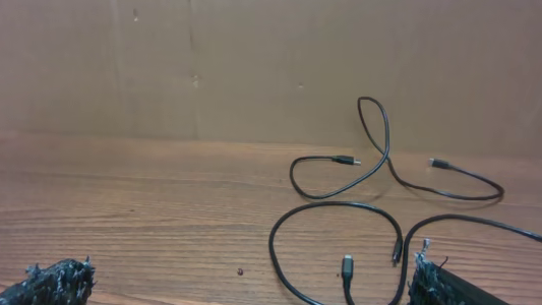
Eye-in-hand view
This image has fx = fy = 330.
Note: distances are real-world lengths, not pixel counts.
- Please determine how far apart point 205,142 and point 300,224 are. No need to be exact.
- 290 millimetres
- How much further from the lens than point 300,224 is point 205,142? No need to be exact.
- 216 millimetres
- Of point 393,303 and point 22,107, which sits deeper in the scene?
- point 22,107
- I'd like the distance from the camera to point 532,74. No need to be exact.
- 565 millimetres
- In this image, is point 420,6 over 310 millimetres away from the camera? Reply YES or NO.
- YES
